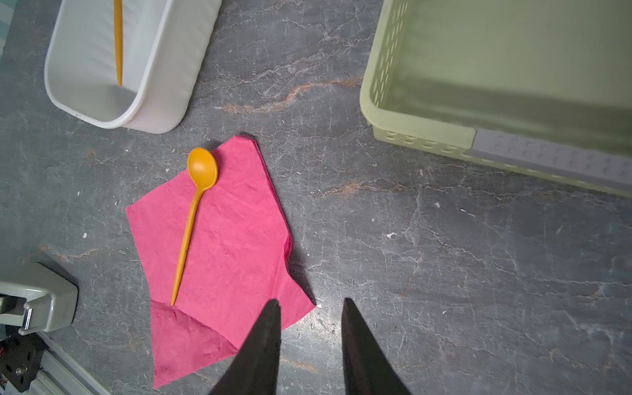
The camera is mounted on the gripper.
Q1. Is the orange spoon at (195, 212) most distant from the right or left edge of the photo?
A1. Right

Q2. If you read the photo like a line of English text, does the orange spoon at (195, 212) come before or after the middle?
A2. Before

